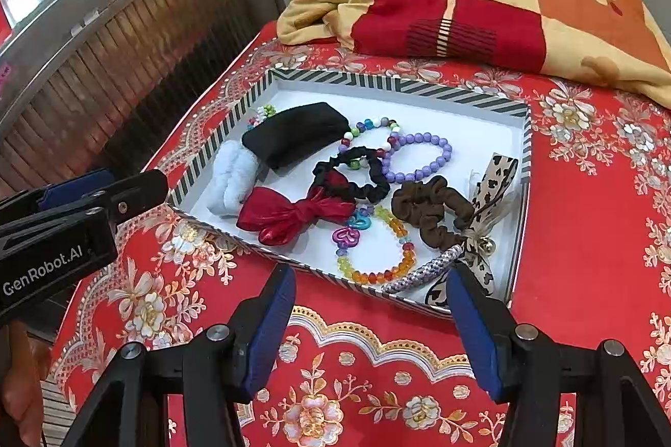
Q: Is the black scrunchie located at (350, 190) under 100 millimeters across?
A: Yes.
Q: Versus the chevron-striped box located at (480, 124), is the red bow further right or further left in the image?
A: Left.
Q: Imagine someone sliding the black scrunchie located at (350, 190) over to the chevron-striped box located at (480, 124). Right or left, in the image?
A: Right.
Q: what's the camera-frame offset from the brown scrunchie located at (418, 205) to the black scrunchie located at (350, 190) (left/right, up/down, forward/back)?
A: Left 57 millimeters, up 12 millimeters and forward 14 millimeters.
